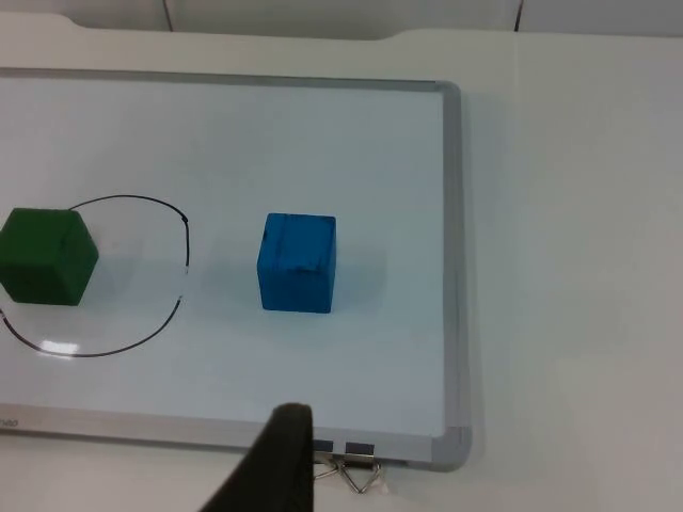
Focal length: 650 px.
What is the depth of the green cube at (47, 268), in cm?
45.4
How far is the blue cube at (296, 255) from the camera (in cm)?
45.4
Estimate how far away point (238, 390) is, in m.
0.420
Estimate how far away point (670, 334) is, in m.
0.440
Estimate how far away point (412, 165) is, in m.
0.549
